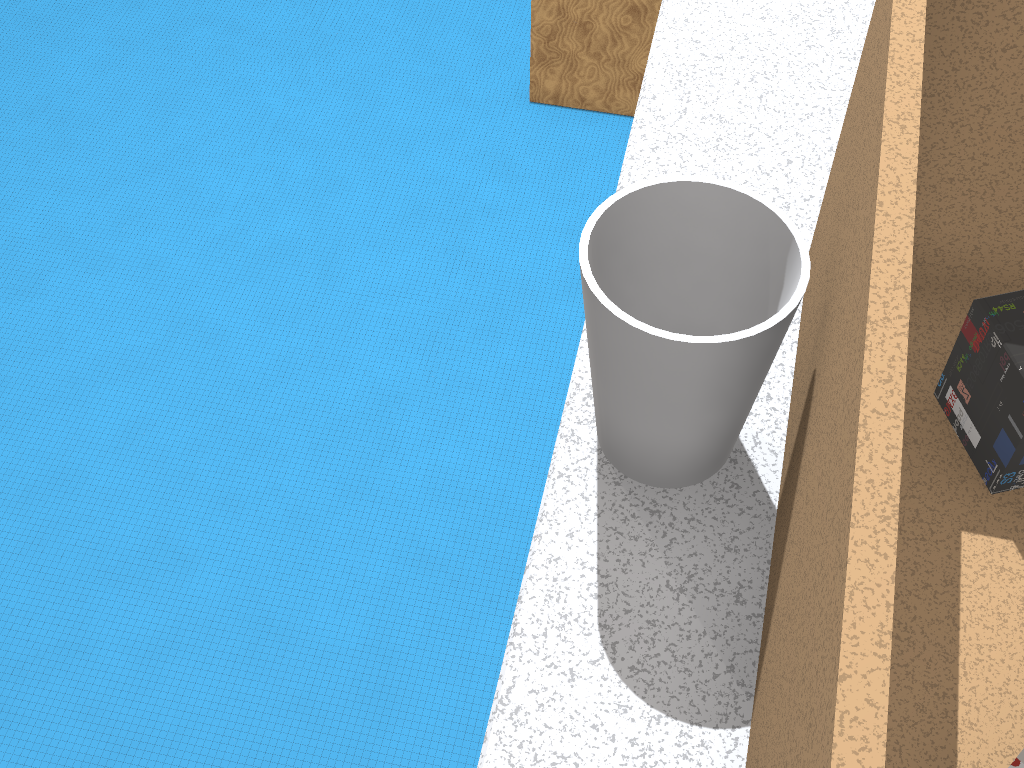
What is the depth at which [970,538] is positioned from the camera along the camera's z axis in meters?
0.48

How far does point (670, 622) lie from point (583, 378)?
0.11 m

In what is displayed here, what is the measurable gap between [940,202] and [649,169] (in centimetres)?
14.1

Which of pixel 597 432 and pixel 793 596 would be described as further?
pixel 597 432

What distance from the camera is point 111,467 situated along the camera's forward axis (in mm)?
1611

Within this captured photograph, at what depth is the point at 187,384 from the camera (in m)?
1.69

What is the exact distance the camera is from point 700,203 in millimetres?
463

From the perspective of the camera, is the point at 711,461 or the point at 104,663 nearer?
the point at 711,461

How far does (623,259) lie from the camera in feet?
1.55

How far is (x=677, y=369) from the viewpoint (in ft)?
1.40

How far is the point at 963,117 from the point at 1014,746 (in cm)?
22.9

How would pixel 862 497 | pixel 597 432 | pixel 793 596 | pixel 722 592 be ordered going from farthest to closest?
pixel 597 432
pixel 722 592
pixel 793 596
pixel 862 497

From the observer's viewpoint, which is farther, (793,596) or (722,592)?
(722,592)

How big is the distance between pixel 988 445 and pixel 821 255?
0.10 meters

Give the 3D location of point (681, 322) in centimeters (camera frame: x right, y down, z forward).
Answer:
(6.6, -2.4, 50.4)

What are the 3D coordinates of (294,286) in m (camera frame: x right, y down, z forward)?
(-0.303, -0.136, 1.799)

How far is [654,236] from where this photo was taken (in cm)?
47.3

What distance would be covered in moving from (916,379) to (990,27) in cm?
14.3

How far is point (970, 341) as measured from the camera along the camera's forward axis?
48.5 centimetres

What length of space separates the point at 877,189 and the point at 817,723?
15.1cm

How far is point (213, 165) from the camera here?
1949mm

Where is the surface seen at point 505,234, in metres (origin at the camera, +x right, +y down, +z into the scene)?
(-0.009, -0.215, 1.862)

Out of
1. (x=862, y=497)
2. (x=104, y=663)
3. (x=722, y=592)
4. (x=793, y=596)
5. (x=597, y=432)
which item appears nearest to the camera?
(x=862, y=497)
